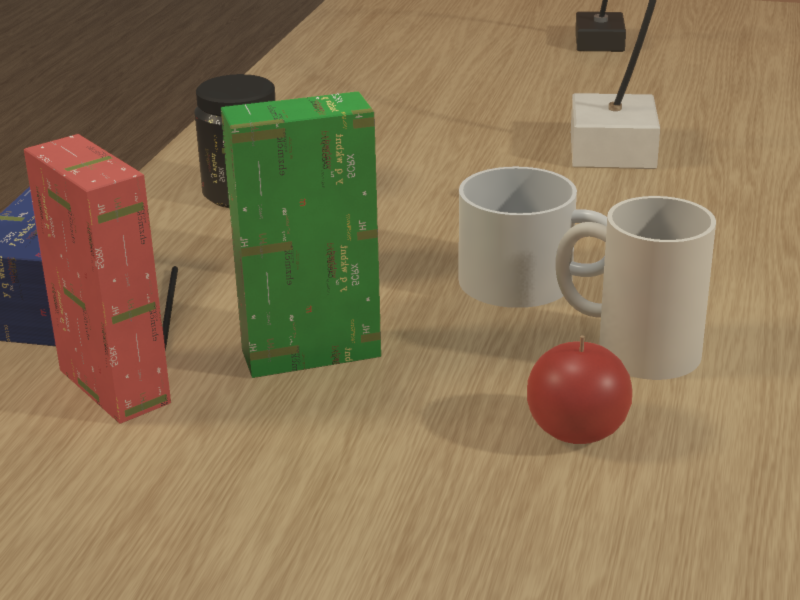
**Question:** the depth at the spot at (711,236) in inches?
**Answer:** 34.1 inches.

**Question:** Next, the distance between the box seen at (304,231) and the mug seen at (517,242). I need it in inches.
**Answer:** 6.8 inches.

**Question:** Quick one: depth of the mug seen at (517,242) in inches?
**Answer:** 37.9 inches.

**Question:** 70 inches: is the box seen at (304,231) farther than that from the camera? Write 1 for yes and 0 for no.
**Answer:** 0

